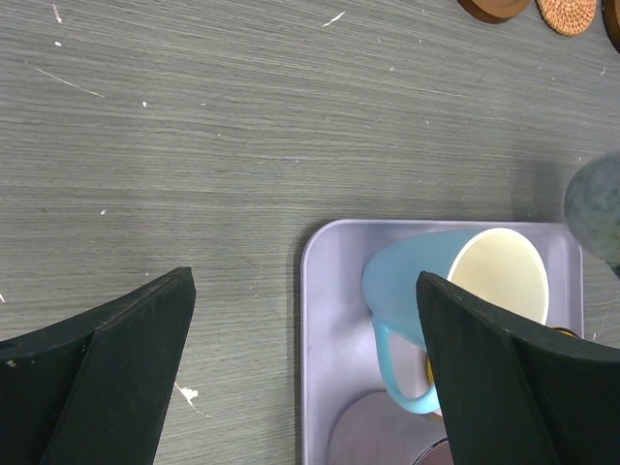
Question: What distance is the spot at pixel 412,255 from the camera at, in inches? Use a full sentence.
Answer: The distance between the lens and the spot at pixel 412,255 is 9.4 in.

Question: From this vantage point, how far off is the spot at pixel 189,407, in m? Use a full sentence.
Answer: The camera sees the spot at pixel 189,407 at a depth of 0.245 m.

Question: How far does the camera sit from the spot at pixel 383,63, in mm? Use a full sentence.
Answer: The spot at pixel 383,63 lies at roughly 310 mm from the camera.

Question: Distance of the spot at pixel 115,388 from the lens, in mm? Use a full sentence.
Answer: The range from the camera to the spot at pixel 115,388 is 88 mm.

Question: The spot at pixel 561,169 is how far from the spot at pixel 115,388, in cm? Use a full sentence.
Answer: The distance separating the spot at pixel 115,388 and the spot at pixel 561,169 is roughly 44.8 cm.

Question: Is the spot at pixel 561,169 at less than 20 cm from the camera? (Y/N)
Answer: N

